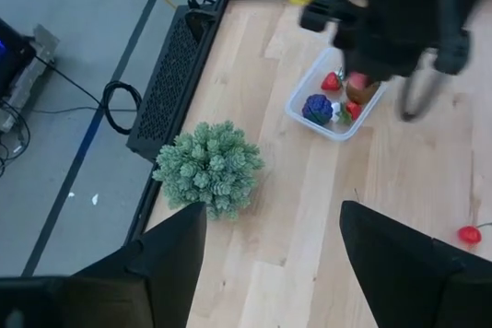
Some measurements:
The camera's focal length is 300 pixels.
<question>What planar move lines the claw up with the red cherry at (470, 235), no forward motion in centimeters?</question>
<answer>I'd say 28.0 centimeters right and 16.4 centimeters down.</answer>
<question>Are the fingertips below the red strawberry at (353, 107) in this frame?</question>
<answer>Yes.</answer>
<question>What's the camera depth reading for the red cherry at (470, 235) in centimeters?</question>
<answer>Maybe 38.7 centimeters.</answer>
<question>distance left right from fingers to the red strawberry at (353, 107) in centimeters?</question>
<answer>Looks like 15.7 centimeters right.</answer>
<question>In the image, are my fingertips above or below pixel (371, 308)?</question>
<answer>In the image, the fingertips are above pixel (371, 308).</answer>
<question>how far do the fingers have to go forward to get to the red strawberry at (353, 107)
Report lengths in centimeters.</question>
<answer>About 38.5 centimeters along the axis.</answer>
